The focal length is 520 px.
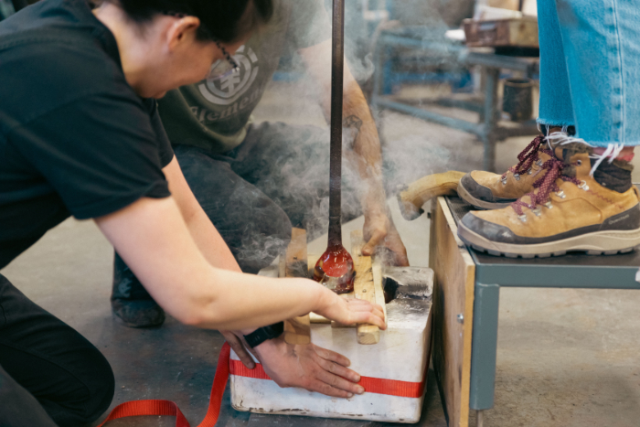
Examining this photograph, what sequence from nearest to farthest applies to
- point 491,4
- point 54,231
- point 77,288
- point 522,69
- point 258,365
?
point 258,365 < point 77,288 < point 54,231 < point 522,69 < point 491,4

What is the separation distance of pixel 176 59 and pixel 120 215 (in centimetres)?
25

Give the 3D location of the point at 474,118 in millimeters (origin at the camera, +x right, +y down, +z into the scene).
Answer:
(1492, -921, 5055)

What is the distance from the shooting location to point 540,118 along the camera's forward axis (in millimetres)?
1257

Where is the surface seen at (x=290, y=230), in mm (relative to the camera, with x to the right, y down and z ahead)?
(-90, 52, 1575)

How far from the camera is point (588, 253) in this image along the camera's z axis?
3.37 ft

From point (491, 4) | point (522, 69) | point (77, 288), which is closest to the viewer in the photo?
point (77, 288)

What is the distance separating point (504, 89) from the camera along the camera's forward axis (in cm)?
401

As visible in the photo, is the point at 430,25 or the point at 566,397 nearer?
the point at 566,397

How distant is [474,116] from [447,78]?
50 cm

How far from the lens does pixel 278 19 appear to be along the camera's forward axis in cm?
171

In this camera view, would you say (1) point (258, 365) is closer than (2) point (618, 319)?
Yes

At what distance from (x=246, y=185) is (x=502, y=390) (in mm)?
921

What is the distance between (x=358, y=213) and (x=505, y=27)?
1828mm

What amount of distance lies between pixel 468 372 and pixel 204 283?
55cm

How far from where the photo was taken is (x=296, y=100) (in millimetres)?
2889

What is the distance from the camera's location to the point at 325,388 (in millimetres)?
1125

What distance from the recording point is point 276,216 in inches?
61.6

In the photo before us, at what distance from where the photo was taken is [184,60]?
0.78 m

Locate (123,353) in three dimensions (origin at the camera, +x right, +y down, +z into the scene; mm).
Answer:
(-585, 418, 1558)

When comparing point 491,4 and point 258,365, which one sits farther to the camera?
point 491,4

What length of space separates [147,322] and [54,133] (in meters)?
1.13

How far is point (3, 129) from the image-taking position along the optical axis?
0.72 m
